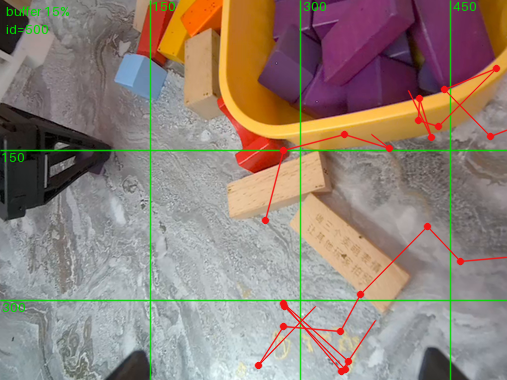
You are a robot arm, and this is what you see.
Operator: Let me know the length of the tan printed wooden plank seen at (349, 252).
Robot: Maybe 7.4 cm.
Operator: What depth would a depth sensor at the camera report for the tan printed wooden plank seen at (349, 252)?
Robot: 19.6 cm or so.
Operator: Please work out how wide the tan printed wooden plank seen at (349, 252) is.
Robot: I'd say 2.5 cm.
